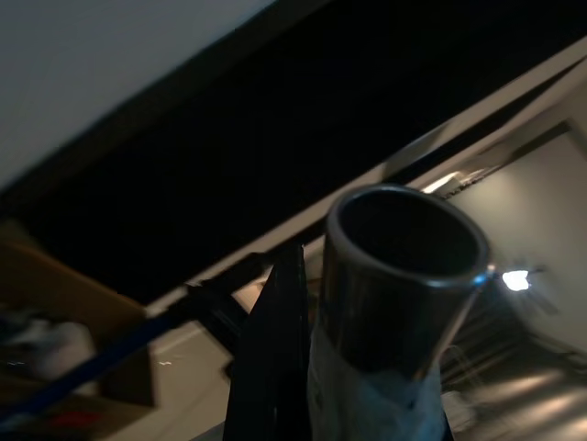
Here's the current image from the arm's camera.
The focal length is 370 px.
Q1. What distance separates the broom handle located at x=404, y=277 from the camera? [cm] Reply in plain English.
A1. From the viewpoint of this photo, the broom handle located at x=404, y=277 is 6.2 centimetres away.

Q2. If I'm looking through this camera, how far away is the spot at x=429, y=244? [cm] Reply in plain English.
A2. Along the camera's viewing axis, the spot at x=429, y=244 is 7.7 centimetres out.

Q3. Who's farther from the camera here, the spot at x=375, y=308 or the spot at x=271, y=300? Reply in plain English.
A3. In terms of distance to the camera, between the spot at x=375, y=308 and the spot at x=271, y=300 the larger belongs to the spot at x=271, y=300.

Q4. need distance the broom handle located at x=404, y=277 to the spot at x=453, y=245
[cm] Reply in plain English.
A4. The distance of the broom handle located at x=404, y=277 from the spot at x=453, y=245 is about 1.8 centimetres.

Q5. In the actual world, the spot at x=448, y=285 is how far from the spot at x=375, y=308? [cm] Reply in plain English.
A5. A string stretched from the spot at x=448, y=285 to the spot at x=375, y=308 would measure 1.3 centimetres.

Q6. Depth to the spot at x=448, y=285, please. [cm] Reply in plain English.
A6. The estimated depth of the spot at x=448, y=285 from the camera is 6.3 centimetres.

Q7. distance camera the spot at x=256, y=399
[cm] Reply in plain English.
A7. The z-distance from the camera to the spot at x=256, y=399 is 7.5 centimetres.

